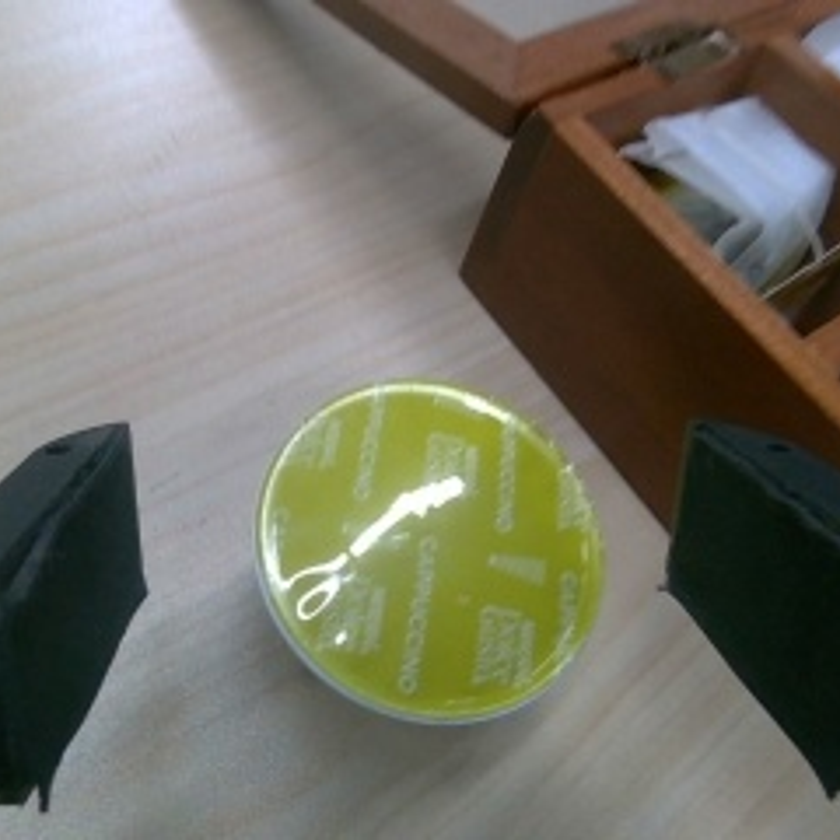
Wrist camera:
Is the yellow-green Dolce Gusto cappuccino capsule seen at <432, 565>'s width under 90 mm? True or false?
True.

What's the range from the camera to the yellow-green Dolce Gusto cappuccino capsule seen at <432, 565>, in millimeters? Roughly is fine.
109

